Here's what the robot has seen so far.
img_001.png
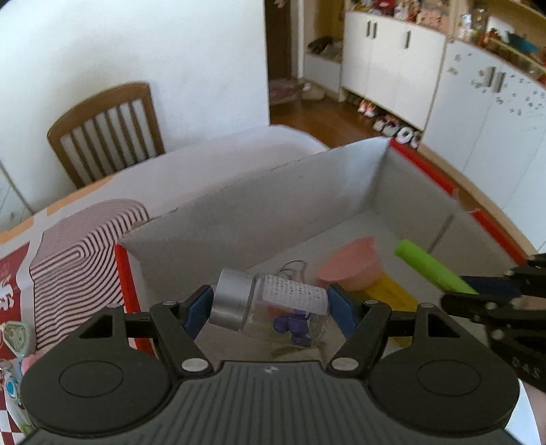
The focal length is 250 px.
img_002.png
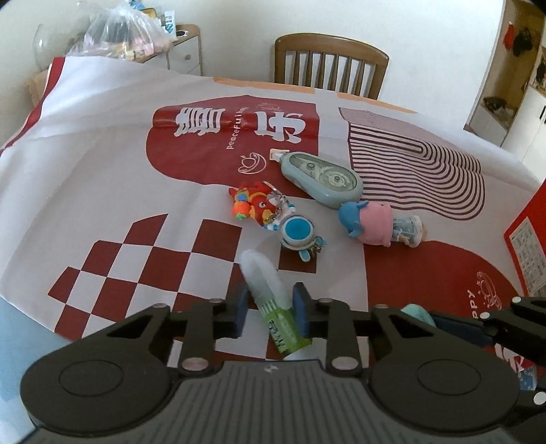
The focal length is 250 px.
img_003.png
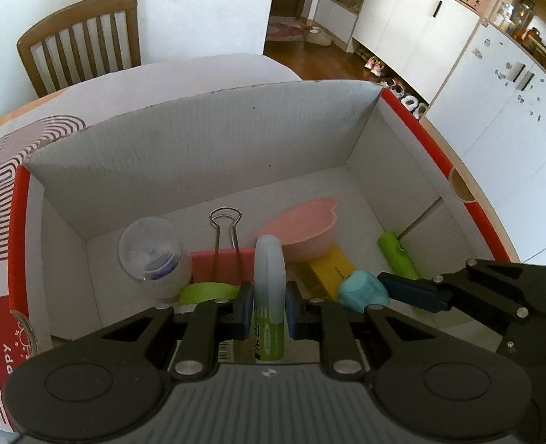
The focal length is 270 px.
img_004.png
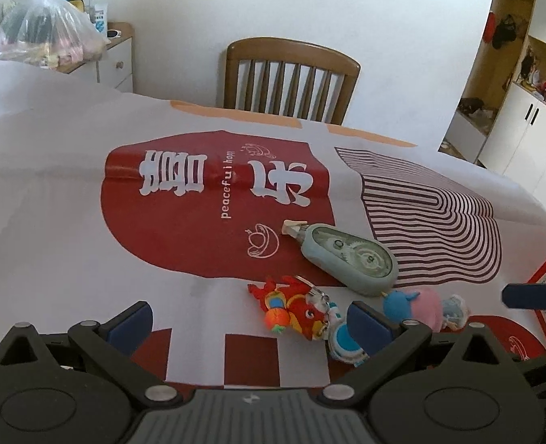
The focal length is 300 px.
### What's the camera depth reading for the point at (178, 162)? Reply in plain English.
The point at (178, 162) sits about 26.3 centimeters away.

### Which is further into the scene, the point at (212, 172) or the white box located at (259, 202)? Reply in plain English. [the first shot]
It's the point at (212, 172).

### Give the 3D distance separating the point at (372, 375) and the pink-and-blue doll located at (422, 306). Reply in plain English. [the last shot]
Around 14.4 centimeters, point to point.

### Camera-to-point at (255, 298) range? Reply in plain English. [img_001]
I'd say 13.6 centimeters.

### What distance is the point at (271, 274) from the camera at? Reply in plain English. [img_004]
Roughly 21.0 centimeters.

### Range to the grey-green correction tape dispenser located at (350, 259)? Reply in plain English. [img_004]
Estimated at 22.1 centimeters.

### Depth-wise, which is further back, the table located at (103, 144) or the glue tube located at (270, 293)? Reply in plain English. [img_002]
The table sits farther back.

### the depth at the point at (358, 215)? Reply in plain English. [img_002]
18.3 centimeters, roughly.

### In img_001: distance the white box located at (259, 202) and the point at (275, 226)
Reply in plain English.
The distance is about 3.8 centimeters.

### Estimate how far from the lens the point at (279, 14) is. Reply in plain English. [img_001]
Looks like 200.5 centimeters.

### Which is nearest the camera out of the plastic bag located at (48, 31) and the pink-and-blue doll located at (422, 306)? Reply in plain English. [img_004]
The pink-and-blue doll is closer.

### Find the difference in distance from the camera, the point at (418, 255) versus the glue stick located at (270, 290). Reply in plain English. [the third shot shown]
It's 7.1 centimeters farther away.

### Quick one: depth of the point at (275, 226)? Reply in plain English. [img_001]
Depth: 24.0 centimeters.

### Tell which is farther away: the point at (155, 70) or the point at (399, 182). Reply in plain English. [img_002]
The farther one is the point at (155, 70).

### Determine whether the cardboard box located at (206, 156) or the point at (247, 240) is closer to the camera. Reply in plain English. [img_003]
Pretty sure it's the cardboard box located at (206, 156).

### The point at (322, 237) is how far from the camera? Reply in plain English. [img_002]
Maybe 19.9 centimeters.

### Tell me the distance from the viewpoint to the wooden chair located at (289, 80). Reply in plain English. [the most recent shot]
It's 95.7 centimeters away.

